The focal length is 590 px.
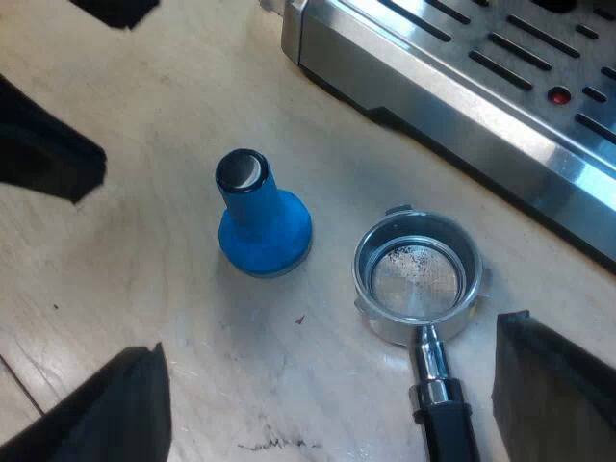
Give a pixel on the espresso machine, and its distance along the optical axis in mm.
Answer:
(462, 87), 290 mm

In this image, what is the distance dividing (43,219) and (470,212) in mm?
244

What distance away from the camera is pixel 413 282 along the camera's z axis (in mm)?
291

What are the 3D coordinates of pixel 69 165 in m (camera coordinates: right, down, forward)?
(-0.072, -0.022, 0.172)

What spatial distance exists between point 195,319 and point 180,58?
0.182 metres

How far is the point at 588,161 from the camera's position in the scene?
0.872 feet

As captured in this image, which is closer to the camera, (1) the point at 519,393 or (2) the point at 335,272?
(1) the point at 519,393

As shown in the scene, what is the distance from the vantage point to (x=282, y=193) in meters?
0.318

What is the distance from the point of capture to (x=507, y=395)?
4.18 inches

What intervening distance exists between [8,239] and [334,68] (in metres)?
0.211

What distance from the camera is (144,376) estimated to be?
104 mm

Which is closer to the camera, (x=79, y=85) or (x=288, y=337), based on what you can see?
(x=288, y=337)

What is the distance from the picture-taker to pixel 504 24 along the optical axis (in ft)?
0.992

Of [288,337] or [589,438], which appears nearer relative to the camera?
[589,438]

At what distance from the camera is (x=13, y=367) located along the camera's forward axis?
1.009 feet

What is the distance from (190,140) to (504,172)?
0.186m

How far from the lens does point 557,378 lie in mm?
86

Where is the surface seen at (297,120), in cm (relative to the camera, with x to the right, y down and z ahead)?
(-1.1, -7.4, 35.9)
